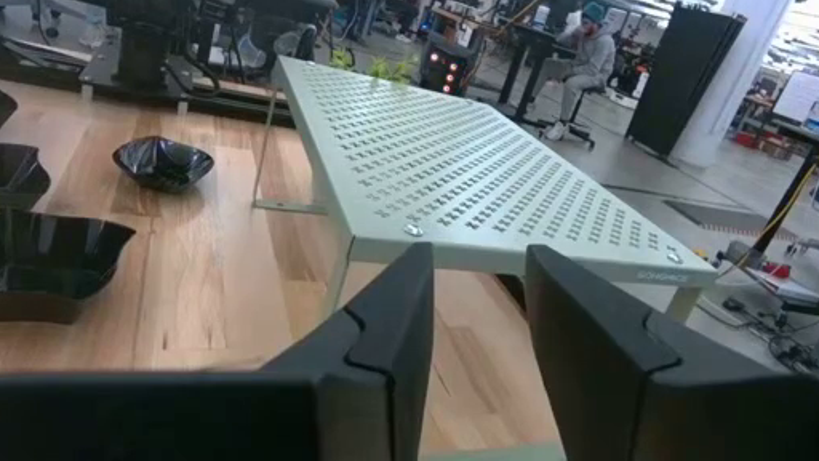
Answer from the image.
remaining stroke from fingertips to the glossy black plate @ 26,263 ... 20 cm
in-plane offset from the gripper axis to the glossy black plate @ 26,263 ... 28 cm to the left and 11 cm down
